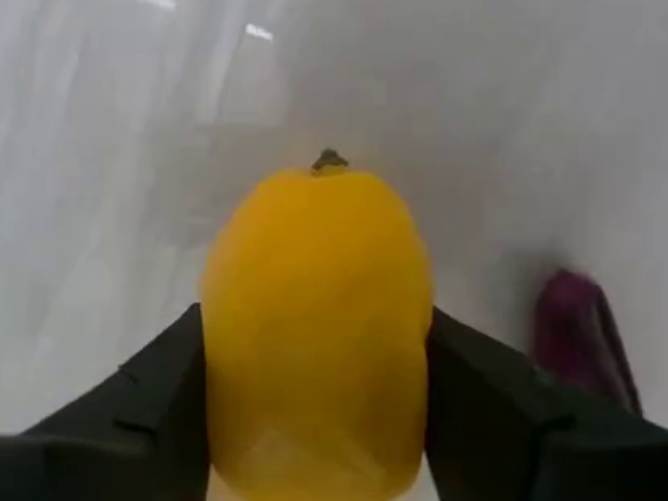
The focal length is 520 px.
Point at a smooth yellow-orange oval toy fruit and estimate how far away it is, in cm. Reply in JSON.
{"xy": [316, 285], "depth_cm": 8.0}
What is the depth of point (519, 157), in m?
0.111
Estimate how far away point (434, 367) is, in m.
0.086
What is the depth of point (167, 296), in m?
0.131
